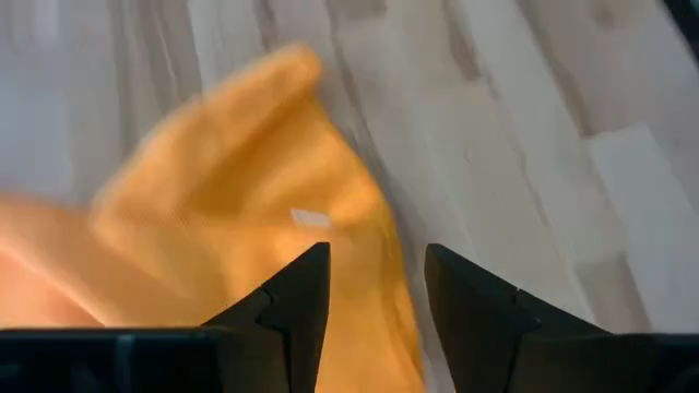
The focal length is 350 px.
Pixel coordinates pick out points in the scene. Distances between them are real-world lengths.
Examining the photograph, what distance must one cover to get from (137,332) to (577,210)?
232mm

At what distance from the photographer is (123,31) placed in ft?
0.783

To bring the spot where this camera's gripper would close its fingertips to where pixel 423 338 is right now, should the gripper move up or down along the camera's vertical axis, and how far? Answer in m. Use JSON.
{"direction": "down", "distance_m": 0.056}

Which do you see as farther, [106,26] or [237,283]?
[106,26]

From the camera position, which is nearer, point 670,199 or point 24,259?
point 24,259

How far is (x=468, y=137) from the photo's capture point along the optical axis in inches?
8.63

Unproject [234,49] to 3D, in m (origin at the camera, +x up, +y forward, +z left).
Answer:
(0.100, 0.235, 0.079)

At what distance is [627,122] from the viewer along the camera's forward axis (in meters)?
0.221

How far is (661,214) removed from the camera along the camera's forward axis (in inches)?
8.14

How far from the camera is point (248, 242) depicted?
0.202 m

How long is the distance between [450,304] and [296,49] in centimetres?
20.3

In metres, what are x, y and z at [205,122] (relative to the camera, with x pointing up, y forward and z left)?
(0.046, 0.211, 0.087)

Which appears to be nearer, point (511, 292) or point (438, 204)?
point (511, 292)

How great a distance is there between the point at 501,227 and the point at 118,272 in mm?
216

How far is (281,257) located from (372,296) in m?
0.056

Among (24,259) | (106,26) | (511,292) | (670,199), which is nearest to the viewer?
(511,292)

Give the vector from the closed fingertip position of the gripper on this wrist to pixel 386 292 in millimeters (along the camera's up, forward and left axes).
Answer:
(-31, 81, -8)

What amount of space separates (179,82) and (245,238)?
114 millimetres

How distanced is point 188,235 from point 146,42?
139 millimetres

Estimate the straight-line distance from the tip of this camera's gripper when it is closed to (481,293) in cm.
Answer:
4.2

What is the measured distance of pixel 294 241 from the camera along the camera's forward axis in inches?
7.91

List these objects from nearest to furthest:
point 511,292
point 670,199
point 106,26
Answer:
point 511,292 → point 670,199 → point 106,26

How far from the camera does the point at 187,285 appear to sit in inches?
7.63

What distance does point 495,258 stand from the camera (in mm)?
201

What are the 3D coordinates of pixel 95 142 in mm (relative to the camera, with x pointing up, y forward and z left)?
(36, 219, 160)

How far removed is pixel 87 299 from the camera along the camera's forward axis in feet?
0.595

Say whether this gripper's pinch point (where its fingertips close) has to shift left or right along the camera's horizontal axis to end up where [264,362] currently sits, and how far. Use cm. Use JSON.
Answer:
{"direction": "left", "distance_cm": 2.1}
